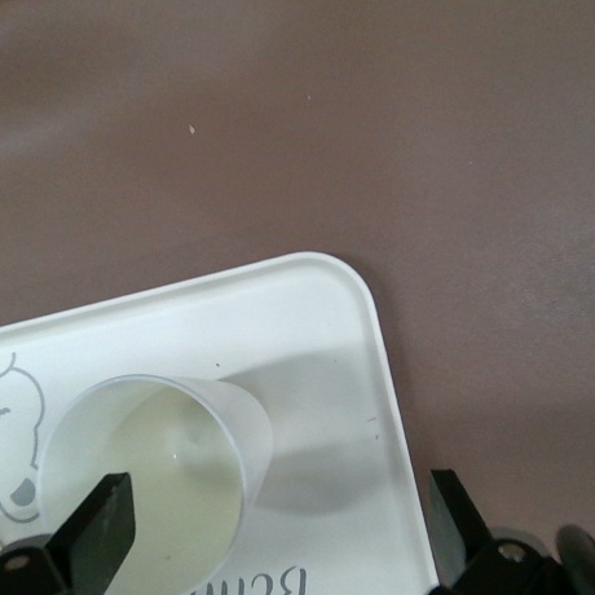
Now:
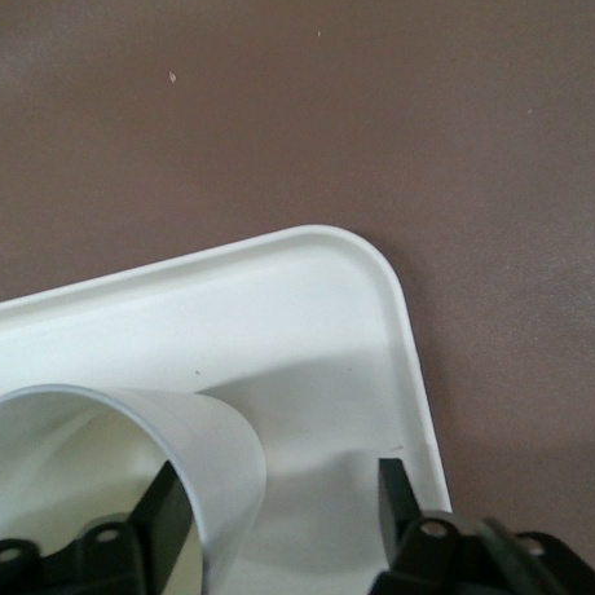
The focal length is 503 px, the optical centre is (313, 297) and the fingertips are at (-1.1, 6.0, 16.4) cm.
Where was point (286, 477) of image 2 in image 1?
[288, 442]
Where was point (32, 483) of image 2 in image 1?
[107, 447]
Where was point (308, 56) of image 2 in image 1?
[299, 115]
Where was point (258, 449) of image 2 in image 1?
[266, 422]
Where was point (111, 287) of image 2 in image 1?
[149, 299]
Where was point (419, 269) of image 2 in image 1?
[387, 284]
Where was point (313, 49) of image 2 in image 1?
[304, 110]
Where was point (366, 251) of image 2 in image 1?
[347, 272]
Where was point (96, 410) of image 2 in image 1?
[149, 393]
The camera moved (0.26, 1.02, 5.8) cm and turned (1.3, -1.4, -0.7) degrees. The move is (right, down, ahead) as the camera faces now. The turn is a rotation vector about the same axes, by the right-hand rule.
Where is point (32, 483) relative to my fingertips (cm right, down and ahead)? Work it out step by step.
Match in image 1: (107, 447)
Lens distortion: small
With the camera's turn undone = (107, 447) rotated by (-1.3, 1.4, 0.7) degrees = (118, 456)
Shift in x = 118 - 32 = 86 px
Pixels from centre = 118 - 313 = -195 px
Depth = (focal length * move right - pixels from centre * move ahead) / shift = (503 * 0.26 - (-195) * 5.8) / 86 = (130.78 - (-1131)) / 86 = 1261.78 / 86 = 14.7 cm
Right of the camera = (x - centre x) * depth / focal length = (32 - 313) * 14.7 / 503 = -8.2 cm
Down from the camera = (y - centre y) * depth / focal length = (483 - 297) * 14.7 / 503 = 5.4 cm
Offset = (right, down, depth) - fingertips = (-8.2, 5.4, 14.7) - (-1.1, 6.0, 16.4) = (-7.1, -0.6, -1.7) cm
Would the fingertips close on that exact spot? no
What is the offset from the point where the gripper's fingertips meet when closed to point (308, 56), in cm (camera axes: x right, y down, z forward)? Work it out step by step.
Match in image 1: (299, 115)
Lens distortion: small
With the camera's turn undone = (299, 115) rotated by (-1.3, 1.4, 0.7) degrees = (313, 128)
Shift in y = 128 - 56 = 72 px
Pixels from centre = 128 - 297 = -169 px
Depth = (focal length * move down - pixels from centre * move ahead) / shift = (503 * 1.02 - (-169) * 5.8) / 72 = (513.06 - (-980.2)) / 72 = 1493.26 / 72 = 20.7 cm
Right of the camera = (x - centre x) * depth / focal length = (308 - 313) * 20.7 / 503 = -0.2 cm
Down from the camera = (y - centre y) * depth / focal length = (56 - 297) * 20.7 / 503 = -9.9 cm
Offset = (right, down, depth) - fingertips = (-0.2, -9.9, 20.7) - (-1.1, 6.0, 16.4) = (0.9, -15.9, 4.3) cm
Would the fingertips close on that exact spot? no
